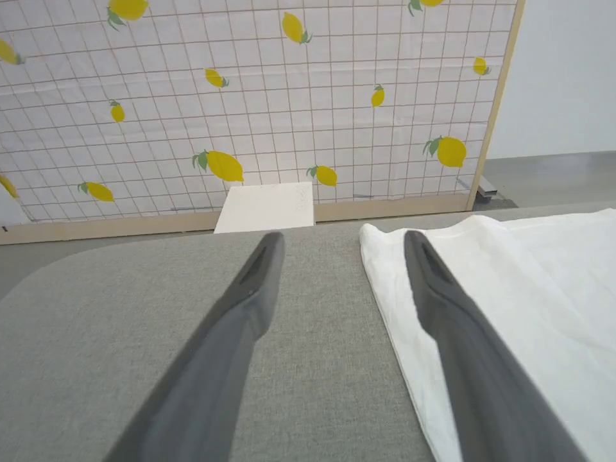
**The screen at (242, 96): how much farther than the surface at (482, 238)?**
42.0 cm

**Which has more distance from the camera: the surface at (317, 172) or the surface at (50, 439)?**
the surface at (317, 172)

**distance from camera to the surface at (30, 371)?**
24.9 cm

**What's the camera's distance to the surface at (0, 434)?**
21.1 cm

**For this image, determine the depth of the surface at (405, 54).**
66.8 cm

